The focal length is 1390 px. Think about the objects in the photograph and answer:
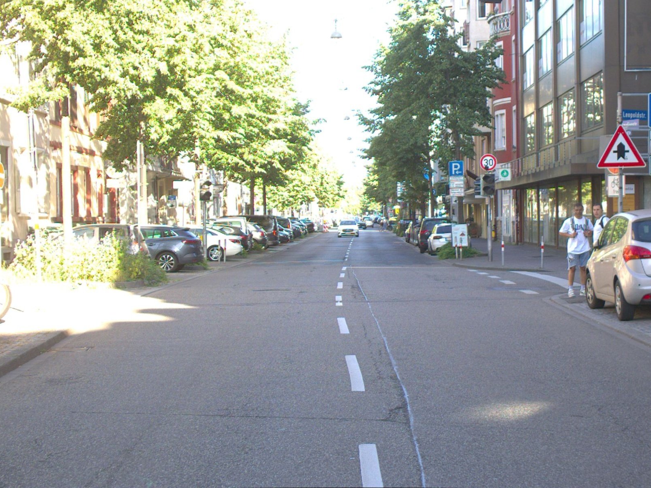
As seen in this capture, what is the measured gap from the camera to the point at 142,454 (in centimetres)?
908

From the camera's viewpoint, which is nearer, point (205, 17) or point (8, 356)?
point (8, 356)

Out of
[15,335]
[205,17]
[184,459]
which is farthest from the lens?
[205,17]

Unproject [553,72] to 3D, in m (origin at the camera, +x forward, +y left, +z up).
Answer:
(63.15, -10.36, 7.75)

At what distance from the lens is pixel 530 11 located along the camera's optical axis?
70.3 metres

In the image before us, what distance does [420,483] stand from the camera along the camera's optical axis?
26.5ft

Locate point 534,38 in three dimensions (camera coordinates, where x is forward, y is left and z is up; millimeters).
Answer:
(69298, -10428, 10195)

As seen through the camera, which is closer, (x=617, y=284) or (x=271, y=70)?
(x=617, y=284)

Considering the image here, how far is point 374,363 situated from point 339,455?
5.43 m

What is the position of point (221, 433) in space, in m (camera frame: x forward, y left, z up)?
(9.99, 0.74, -1.34)

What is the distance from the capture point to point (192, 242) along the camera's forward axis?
42478mm

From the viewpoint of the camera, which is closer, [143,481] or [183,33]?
[143,481]

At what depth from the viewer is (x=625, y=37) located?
45.1 m

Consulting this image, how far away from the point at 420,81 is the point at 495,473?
4957 centimetres

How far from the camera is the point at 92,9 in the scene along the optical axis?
1316 inches

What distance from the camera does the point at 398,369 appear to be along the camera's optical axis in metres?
13.9

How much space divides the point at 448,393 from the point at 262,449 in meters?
3.23

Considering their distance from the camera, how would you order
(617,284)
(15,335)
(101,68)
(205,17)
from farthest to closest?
(205,17) → (101,68) → (617,284) → (15,335)

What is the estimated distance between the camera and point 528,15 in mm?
70336

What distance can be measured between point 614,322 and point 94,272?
1489 cm

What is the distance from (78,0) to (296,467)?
978 inches

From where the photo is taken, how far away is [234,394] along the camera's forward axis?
1210 centimetres

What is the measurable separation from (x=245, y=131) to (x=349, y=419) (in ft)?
156
